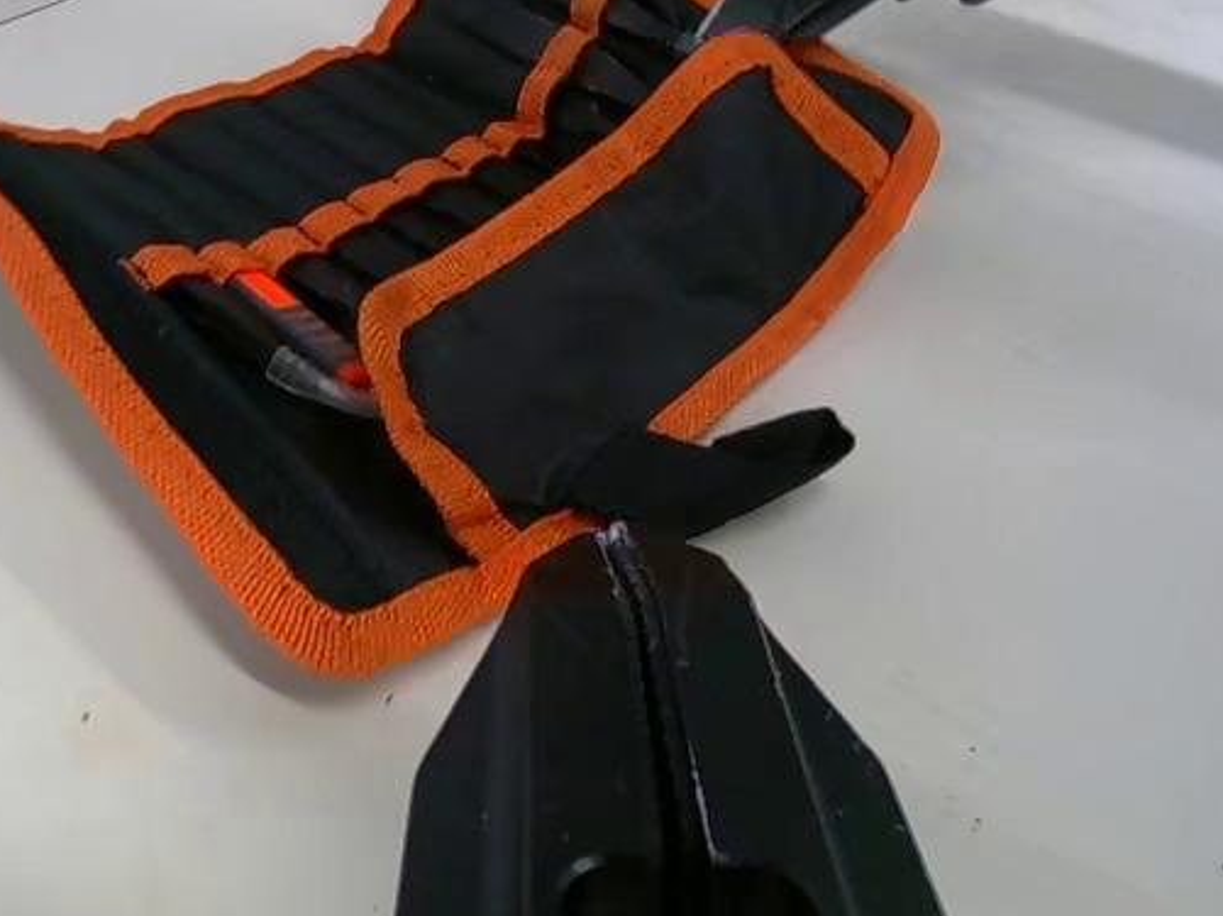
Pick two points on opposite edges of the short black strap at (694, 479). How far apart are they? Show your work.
Real size ≈ 5.6 cm
Opposite edges: (540, 497), (836, 463)
Apparent size = √((836 - 540)² + (497 - 463)²) = 298 px
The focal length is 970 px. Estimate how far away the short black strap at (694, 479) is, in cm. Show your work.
Distance from the camera = focal length × real size / apparent size = 970 × 5.6 / 298 = 18.2 cm
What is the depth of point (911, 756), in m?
0.151
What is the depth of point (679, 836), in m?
0.060
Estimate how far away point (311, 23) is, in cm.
28.7
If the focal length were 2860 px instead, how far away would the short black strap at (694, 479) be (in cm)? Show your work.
Distance from the camera = focal length × real size / apparent size = 2860 × 5.6 / 298 = 53.7 cm
